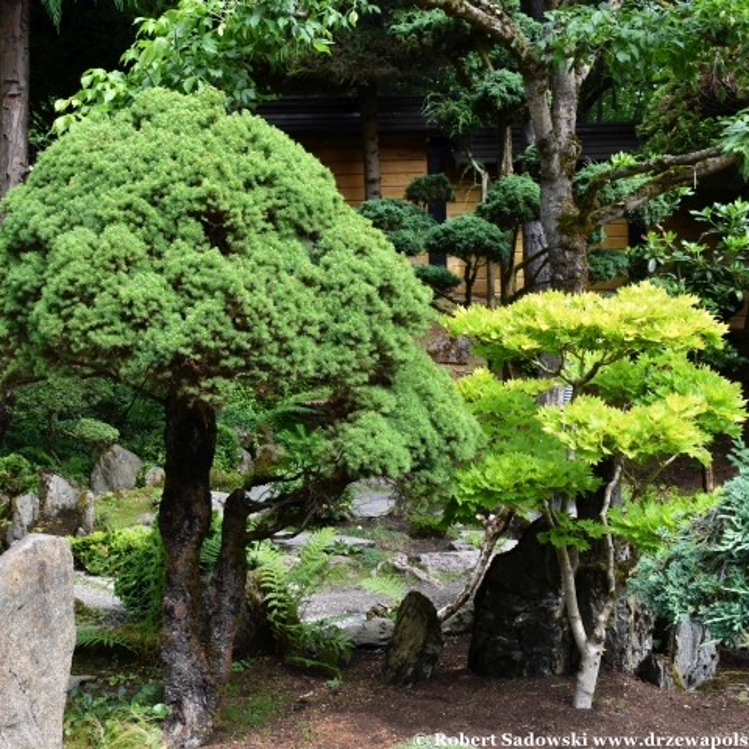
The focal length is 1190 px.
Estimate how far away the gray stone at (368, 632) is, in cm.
762.1
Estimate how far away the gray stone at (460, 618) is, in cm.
785.2
